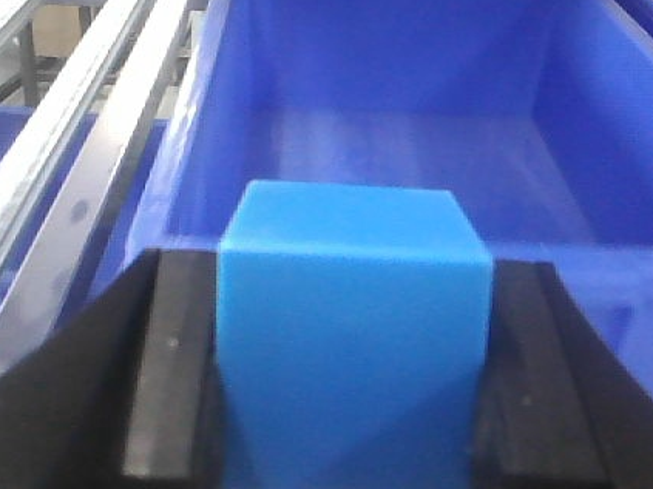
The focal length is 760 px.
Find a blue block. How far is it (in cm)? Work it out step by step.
Position in the image: (357, 344)
Opposite edges: (217, 336), (483, 348)
Size in pixels = √((483 − 217)² + (348 − 336)²) = 266 px
Real size ≈ 3.4 cm
Distance from the camera = focal length × real size / size in pixels = 760 × 3.4 / 266 = 9.7 cm
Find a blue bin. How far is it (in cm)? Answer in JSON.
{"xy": [468, 142], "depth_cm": 77.6}
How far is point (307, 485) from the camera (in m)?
0.107
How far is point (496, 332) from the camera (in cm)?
9.7
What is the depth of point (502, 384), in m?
0.089
